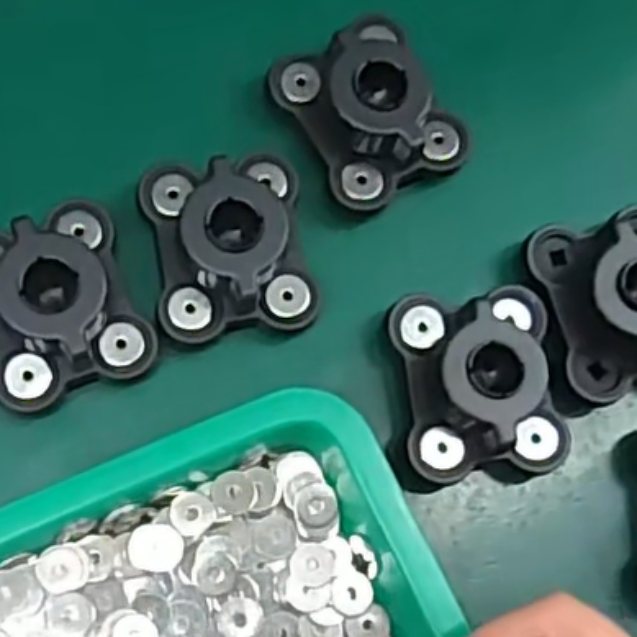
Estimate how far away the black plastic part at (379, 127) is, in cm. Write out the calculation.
Edge pixels: (350, 23), (446, 175)
True size ≈ 5.8 cm
Apparent size = √((446 − 350)² + (175 − 23)²) = 180 px
Focal length ≈ 930 px
Distance = focal length × true size / apparent size = 930 × 5.8 / 180 = 30.0 cm
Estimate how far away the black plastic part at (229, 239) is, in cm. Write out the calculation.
Edge pixels: (170, 164), (201, 345)
True size ≈ 5.7 cm
Apparent size = √((201 − 170)² + (345 − 164)²) = 184 px
Distance = focal length × true size / apparent size = 930 × 5.7 / 184 = 28.8 cm
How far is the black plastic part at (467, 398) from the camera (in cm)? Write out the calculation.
Edge pixels: (501, 287), (529, 475)
True size ≈ 5.8 cm
Apparent size = √((529 − 501)² + (475 − 287)²) = 190 px
Distance = focal length × true size / apparent size = 930 × 5.8 / 190 = 28.4 cm
